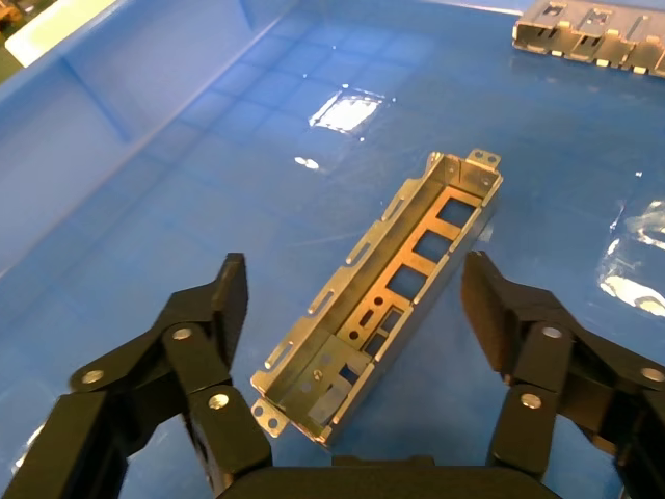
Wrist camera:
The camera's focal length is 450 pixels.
direct distance the surface at (300, 264)–the surface at (222, 60): 176mm
direct distance the surface at (404, 24)–the surface at (501, 119): 108mm
direct distance the surface at (395, 80)–the surface at (166, 346): 213mm
extra camera distance the surface at (404, 24) compared to the surface at (141, 460): 119mm
viewer distance to the surface at (501, 119): 233mm
